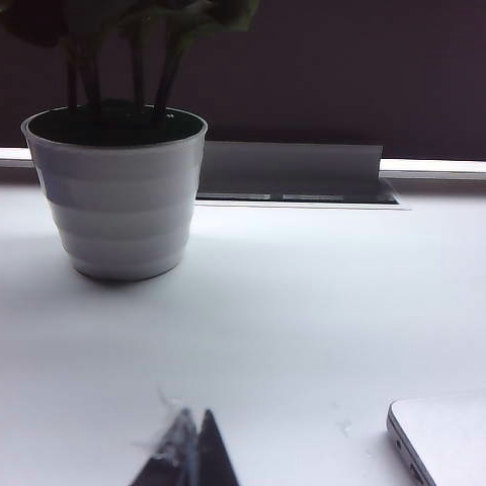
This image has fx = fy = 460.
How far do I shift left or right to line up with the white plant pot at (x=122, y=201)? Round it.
4 inches to the left, more or less.
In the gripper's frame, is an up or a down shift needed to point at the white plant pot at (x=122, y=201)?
It's down in the gripper's frame.
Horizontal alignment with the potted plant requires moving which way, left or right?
Left.
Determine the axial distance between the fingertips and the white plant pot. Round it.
11 inches in the pointing direction.
